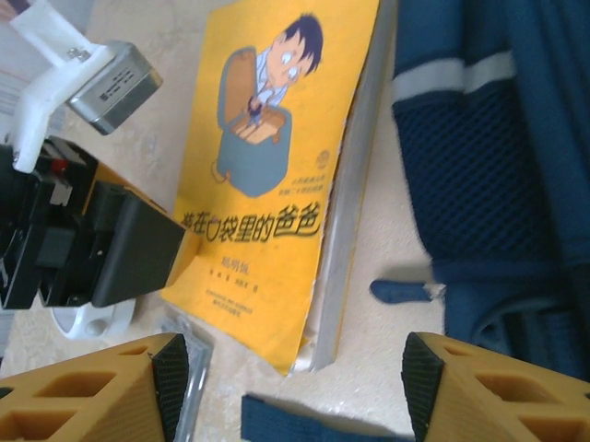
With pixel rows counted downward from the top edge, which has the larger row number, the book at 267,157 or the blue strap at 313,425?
the blue strap

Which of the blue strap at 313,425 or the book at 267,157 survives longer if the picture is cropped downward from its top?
the blue strap

